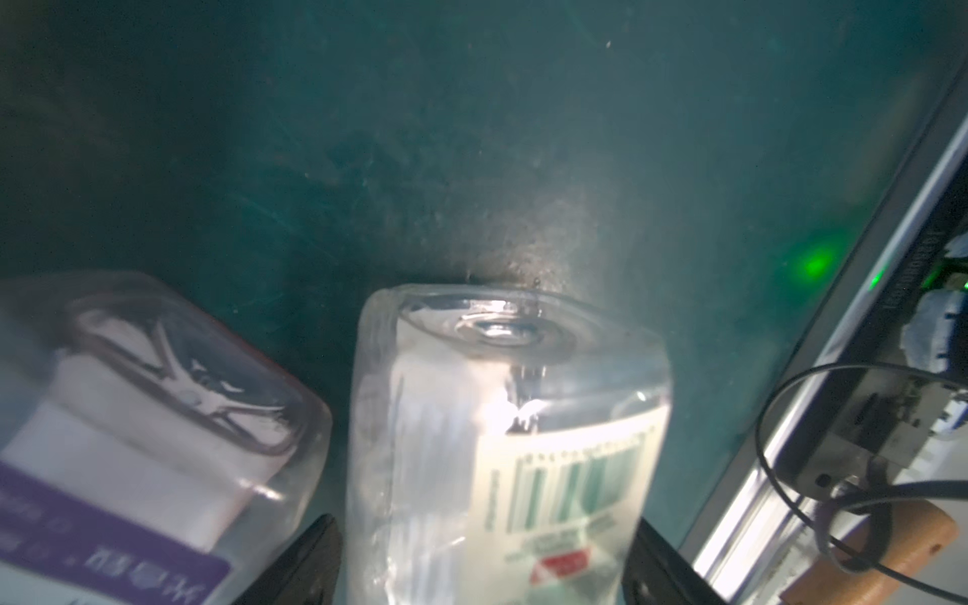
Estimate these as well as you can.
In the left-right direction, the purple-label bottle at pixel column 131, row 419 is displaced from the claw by 6.0 cm to the left.
